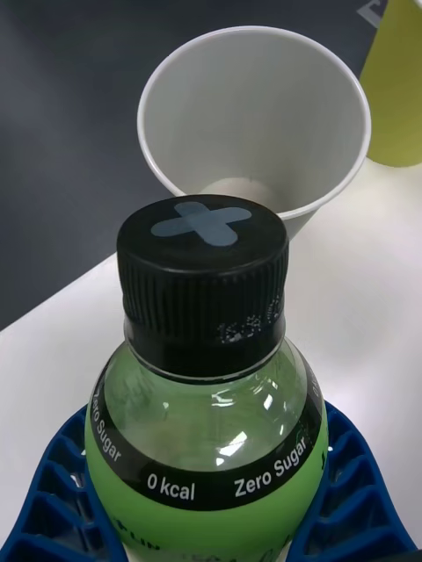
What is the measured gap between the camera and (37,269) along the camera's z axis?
1287 mm

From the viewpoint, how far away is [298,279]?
0.506 meters

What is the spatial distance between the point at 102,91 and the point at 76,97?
0.388ft

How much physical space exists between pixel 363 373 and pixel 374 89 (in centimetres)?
38.4

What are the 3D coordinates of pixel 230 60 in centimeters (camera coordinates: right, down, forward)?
(2.2, -23.7, 36.3)

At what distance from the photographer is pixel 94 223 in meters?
1.346

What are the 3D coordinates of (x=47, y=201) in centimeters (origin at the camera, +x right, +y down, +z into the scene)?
(-64.5, -32.6, 137.1)

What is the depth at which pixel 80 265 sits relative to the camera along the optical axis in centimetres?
129.6

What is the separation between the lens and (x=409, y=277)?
0.505 metres

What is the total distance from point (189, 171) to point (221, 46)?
0.163 meters

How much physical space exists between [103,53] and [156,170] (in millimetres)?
1677

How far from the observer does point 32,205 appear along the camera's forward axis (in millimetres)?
1366

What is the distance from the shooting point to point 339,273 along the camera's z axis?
20.00 inches

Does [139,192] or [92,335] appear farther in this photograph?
[139,192]

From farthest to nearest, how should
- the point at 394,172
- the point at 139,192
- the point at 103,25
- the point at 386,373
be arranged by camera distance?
1. the point at 103,25
2. the point at 139,192
3. the point at 394,172
4. the point at 386,373

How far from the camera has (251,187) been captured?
55.2cm

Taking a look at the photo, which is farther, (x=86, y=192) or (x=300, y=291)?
(x=86, y=192)
